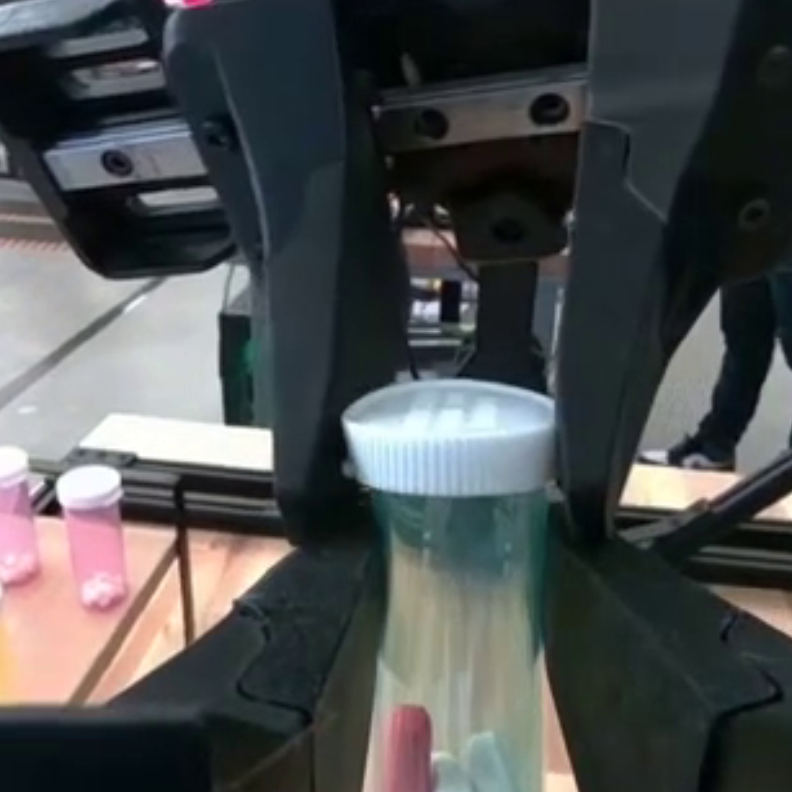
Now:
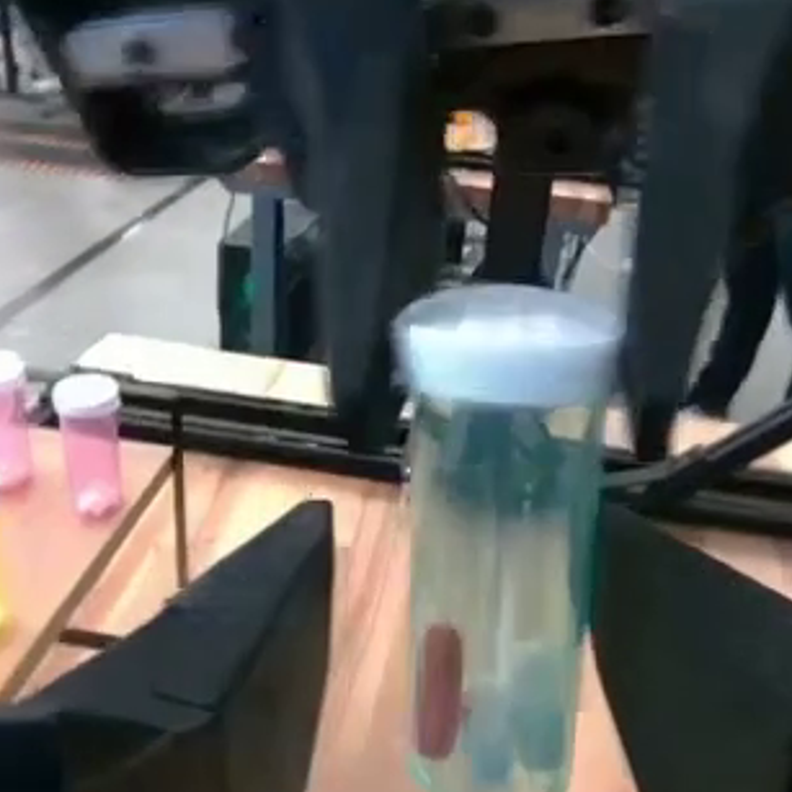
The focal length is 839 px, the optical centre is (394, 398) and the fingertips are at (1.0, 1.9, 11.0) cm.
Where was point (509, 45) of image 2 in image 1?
[457, 145]
